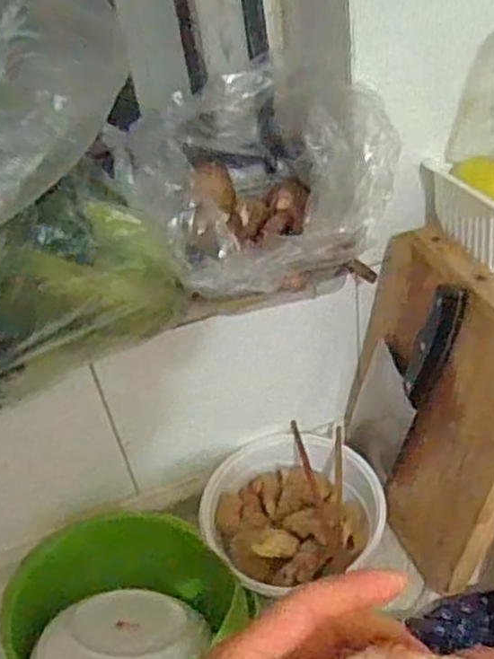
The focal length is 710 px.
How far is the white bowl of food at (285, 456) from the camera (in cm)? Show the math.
Endpoints: (197, 514), (386, 514)
Physical size ≈ 18.8 cm
Size in the image = 386 - 197 = 189 px
Depth = focal length · physical size / size in the image = 710 · 18.8 / 189 = 70.6 cm
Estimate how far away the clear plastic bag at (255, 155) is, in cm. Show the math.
Endpoints: (103, 139), (398, 139)
Physical size ≈ 24.1 cm
Size in the image = 398 - 103 = 295 px
Depth = focal length · physical size / size in the image = 710 · 24.1 / 295 = 58.0 cm
